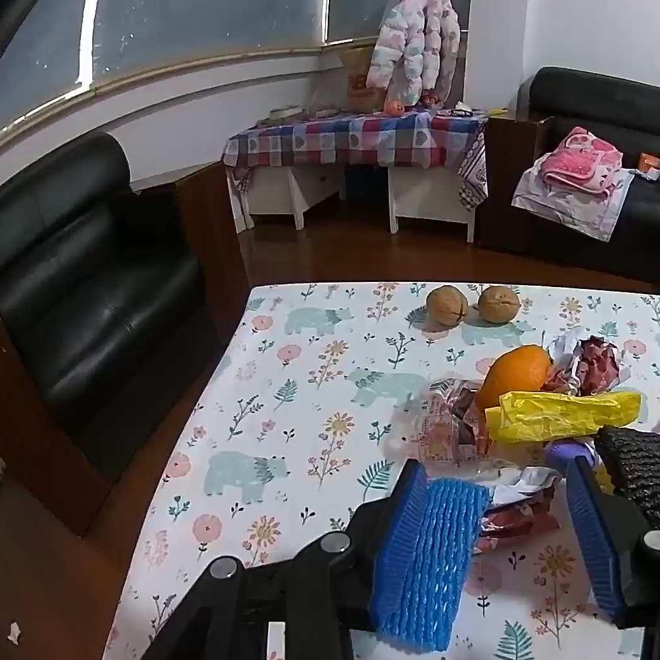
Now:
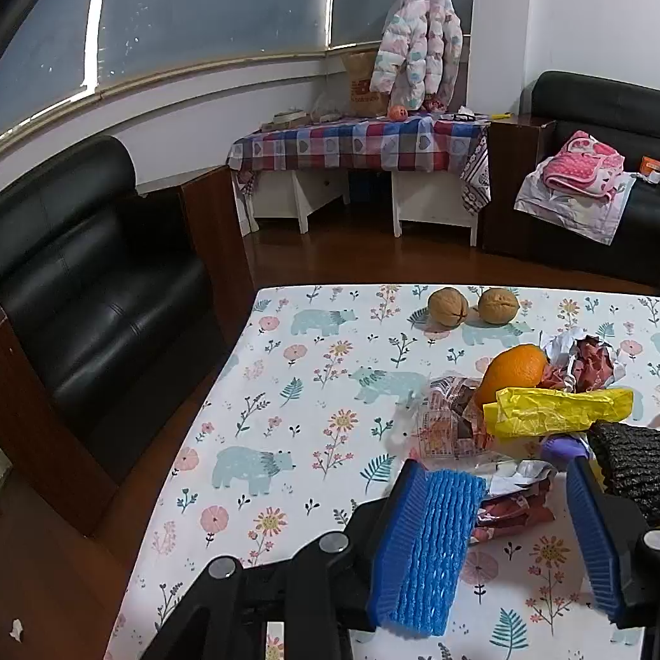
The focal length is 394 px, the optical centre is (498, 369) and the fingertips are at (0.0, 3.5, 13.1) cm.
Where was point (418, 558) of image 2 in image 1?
[420, 570]
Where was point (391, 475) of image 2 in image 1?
[390, 482]
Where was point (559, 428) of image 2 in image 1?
[565, 433]
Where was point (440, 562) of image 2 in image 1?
[442, 575]
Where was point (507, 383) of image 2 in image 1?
[510, 386]
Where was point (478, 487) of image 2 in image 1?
[481, 496]
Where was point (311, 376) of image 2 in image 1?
[306, 377]
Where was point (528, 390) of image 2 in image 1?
[533, 394]
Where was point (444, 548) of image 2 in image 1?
[446, 561]
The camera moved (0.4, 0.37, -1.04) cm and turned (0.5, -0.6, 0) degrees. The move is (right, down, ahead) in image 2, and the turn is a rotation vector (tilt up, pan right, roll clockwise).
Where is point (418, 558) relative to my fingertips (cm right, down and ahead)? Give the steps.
Same point in image 1: (420, 570)
Lens distortion: too large to triangulate
Depth by eye ≈ 17.4 cm
Right of the camera ≈ -3.9 cm
Down from the camera ≈ 9.2 cm
From the fingertips = (right, down, depth) - fingertips = (-3.9, 9.2, 17.4) - (0.0, 3.5, 13.1) = (-3.9, 5.7, 4.3) cm
Between the fingers? no
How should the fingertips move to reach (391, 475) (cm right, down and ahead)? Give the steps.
Same point in image 1: (390, 482)
Lens distortion: too large to triangulate
Depth by eye ≈ 24.0 cm
Right of the camera ≈ -6.9 cm
Down from the camera ≈ 6.8 cm
From the fingertips = (right, down, depth) - fingertips = (-6.9, 6.8, 24.0) - (0.0, 3.5, 13.1) = (-6.9, 3.3, 10.9) cm
Between the fingers? no
